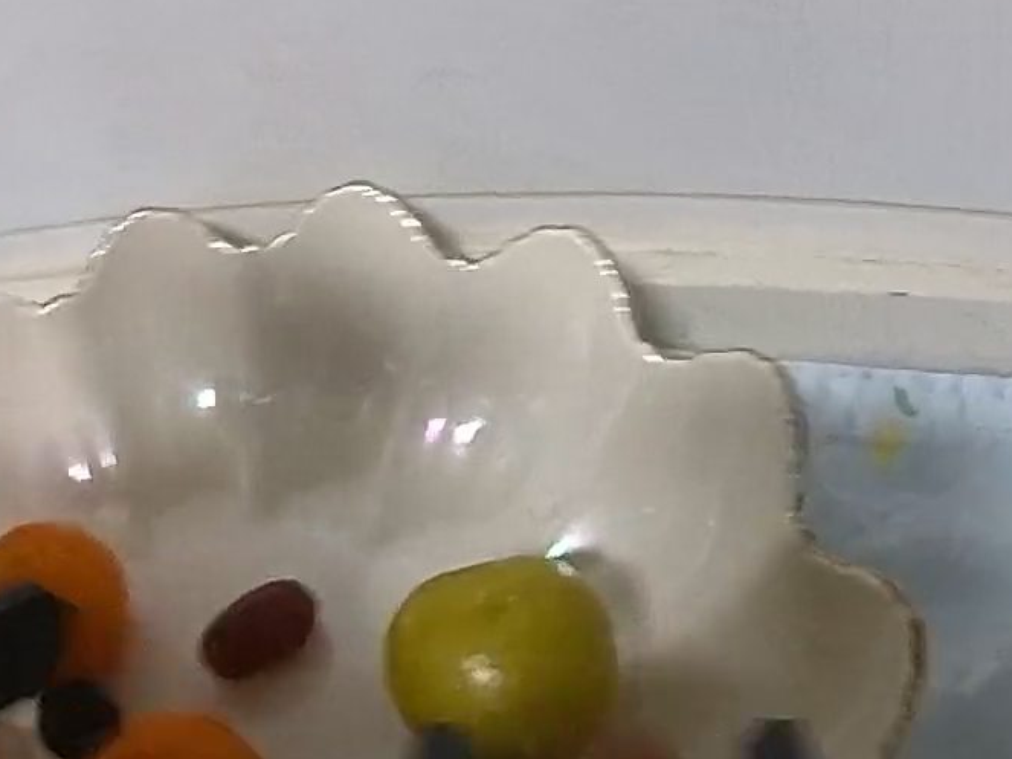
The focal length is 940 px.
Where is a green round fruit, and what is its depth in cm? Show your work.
Position in the image: (504, 651)
Edge pixels: (385, 662), (617, 662)
Apparent span = 617 - 385 = 232 px
Physical span ~ 4.7 cm
Depth = focal length * physical span / apparent span = 940 * 4.7 / 232 = 19.0 cm
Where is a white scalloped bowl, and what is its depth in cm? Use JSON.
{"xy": [351, 410], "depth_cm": 24.2}
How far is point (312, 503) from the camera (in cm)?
24.3
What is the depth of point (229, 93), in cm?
22.1
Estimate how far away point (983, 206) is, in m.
0.248
